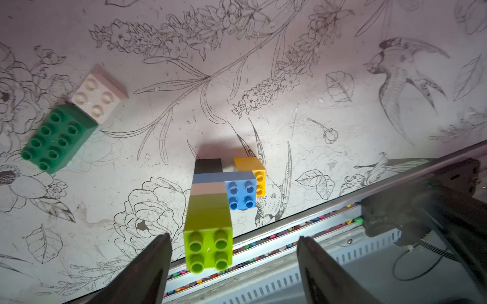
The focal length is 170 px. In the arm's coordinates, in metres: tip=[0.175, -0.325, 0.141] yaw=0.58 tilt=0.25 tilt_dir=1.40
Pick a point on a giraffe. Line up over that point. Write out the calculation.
Giraffe: pixel (208, 210)
Spot straight below the gripper: (229, 210)
Gap right in the picture ~ -0.015 m
Gap up in the picture ~ 0.000 m
Picture right, in the arm's axes = (cos(yaw), sin(yaw)) = (cos(0.58), sin(0.58)) = (0.836, 0.548)
Picture up, in the arm's axes = (-sin(yaw), cos(yaw)) = (-0.548, 0.836)
Move = gap right * picture right + gap up * picture up = -0.015 * (0.836, 0.548) + 0.000 * (-0.548, 0.836) = (-0.013, -0.008) m
New position = tip + move = (0.175, -0.325) + (-0.013, -0.008) = (0.162, -0.333) m
Length of the move = sqrt((-0.013)**2 + (-0.008)**2) = 0.015 m
Lined up to begin with (within 0.02 m)? 0.015 < 0.02, so yes
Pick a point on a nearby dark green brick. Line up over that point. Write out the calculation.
Nearby dark green brick: pixel (56, 137)
Spot straight below the gripper: (229, 210)
Gap right in the picture ~ -0.161 m
Gap up in the picture ~ 0.039 m
Picture right, in the arm's axes = (cos(yaw), sin(yaw)) = (cos(0.58), sin(0.58)) = (0.836, 0.548)
Picture up, in the arm's axes = (-sin(yaw), cos(yaw)) = (-0.548, 0.836)
Move = gap right * picture right + gap up * picture up = -0.161 * (0.836, 0.548) + 0.039 * (-0.548, 0.836) = (-0.156, -0.056) m
New position = tip + move = (0.175, -0.325) + (-0.156, -0.056) = (0.019, -0.381) m
Length of the move = sqrt((-0.156)**2 + (-0.056)**2) = 0.166 m
Lined up to begin with (within 0.02 m)? 0.166 >= 0.02, so no
